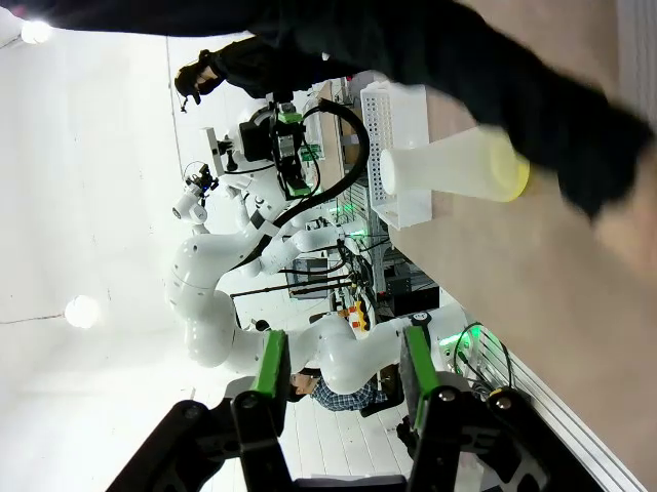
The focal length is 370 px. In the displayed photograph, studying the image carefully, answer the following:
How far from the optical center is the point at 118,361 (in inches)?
170.84

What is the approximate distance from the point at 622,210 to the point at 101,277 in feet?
18.073

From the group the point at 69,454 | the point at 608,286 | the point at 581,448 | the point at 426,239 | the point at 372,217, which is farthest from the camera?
the point at 69,454

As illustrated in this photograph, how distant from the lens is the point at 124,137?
12.863 feet

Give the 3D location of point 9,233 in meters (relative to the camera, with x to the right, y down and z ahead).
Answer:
(-4.601, -0.261, 3.927)

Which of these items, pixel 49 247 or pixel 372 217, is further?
pixel 49 247

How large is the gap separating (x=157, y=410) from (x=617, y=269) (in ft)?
14.011

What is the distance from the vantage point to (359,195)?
200.1 centimetres

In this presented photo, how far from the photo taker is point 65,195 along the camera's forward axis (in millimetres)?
4010

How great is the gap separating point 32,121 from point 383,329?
202.40 inches

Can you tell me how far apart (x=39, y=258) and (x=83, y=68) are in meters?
2.729

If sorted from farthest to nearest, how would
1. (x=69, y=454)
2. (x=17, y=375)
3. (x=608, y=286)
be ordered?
(x=17, y=375), (x=69, y=454), (x=608, y=286)

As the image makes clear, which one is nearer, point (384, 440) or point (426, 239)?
point (426, 239)

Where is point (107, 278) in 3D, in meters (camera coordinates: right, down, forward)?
(-3.102, 0.377, 4.552)

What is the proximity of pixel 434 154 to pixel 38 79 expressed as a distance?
5330 millimetres

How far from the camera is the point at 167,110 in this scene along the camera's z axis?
153.30 inches

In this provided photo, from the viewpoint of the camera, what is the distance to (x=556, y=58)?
0.976 ft

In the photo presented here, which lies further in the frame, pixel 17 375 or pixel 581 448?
pixel 17 375

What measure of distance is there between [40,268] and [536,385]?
5863mm

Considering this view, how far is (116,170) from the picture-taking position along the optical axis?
159.48 inches

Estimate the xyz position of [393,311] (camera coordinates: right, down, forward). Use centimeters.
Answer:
(47.1, 44.1, 269.5)

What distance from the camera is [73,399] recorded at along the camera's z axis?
354.6 centimetres

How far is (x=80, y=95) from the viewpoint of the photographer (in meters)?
3.584
